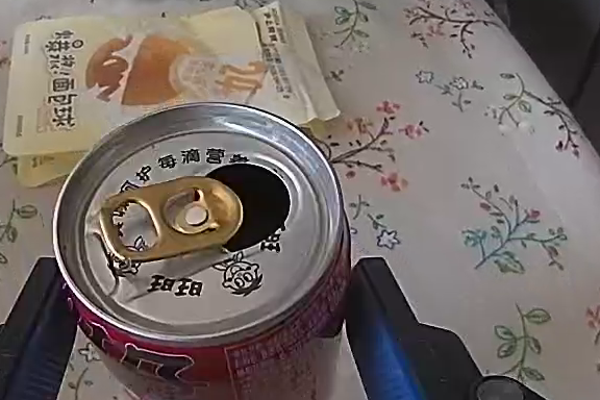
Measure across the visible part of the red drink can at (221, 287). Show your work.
Actual size ≈ 4.6 cm
Edges: (84, 333), (348, 245)
Apparent size = sqrt((348 - 84)^2 + (333 - 245)^2) = 278 px
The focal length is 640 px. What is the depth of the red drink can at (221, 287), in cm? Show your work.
Depth = focal length * actual size / apparent size = 640 * 4.6 / 278 = 10.6 cm
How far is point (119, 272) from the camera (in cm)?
10.5
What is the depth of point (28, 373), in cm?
8.5
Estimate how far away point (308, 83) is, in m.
0.304
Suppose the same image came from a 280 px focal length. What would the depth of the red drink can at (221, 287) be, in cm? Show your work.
Depth = focal length * actual size / apparent size = 280 * 4.6 / 278 = 4.6 cm
